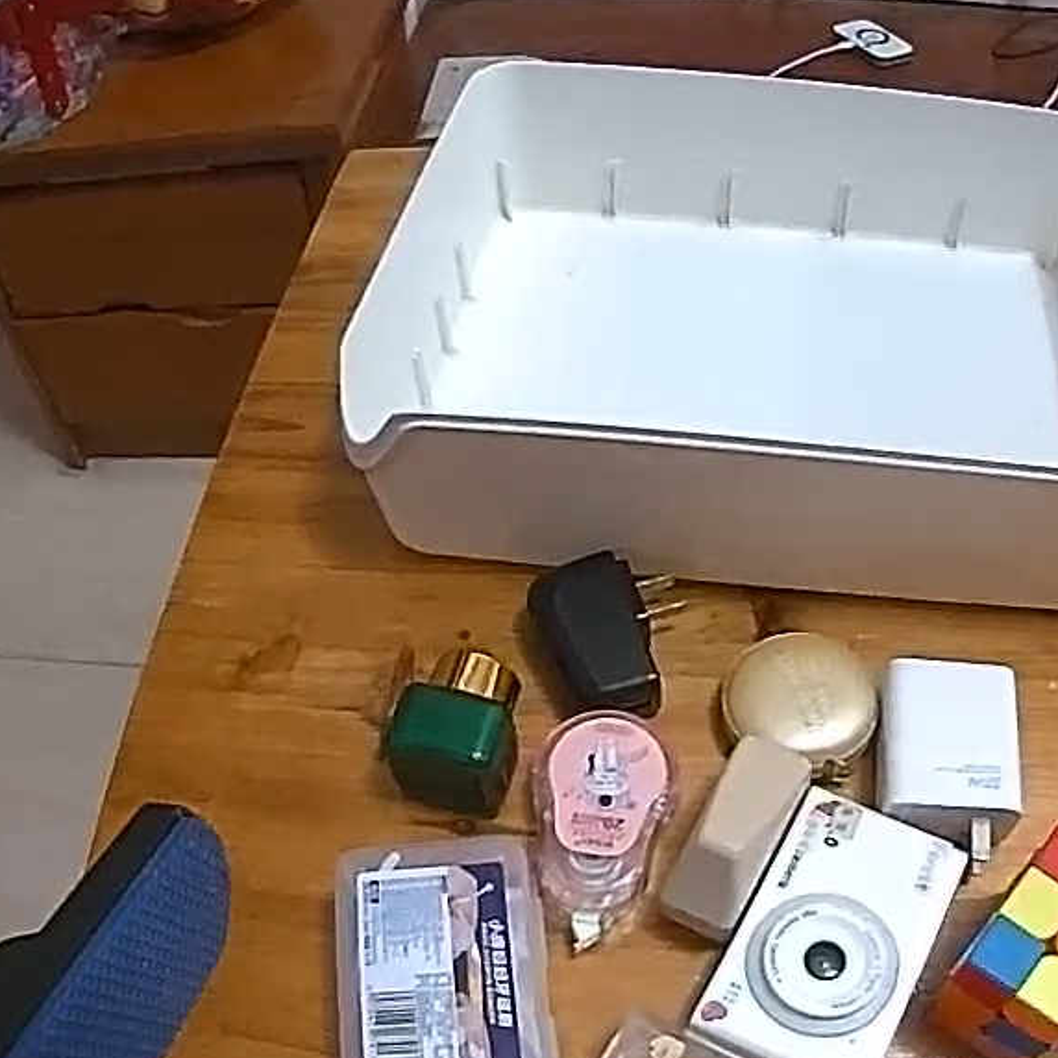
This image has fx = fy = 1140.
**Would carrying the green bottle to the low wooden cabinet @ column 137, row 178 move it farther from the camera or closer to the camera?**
Farther

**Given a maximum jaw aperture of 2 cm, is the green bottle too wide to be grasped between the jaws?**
Yes

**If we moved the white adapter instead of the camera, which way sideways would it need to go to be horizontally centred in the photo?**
Left

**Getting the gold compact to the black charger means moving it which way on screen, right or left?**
Left

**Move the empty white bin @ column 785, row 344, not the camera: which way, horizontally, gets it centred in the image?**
Left

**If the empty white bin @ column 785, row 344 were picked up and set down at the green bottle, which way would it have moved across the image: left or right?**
Left

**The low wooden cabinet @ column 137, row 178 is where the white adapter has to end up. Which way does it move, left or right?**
Left

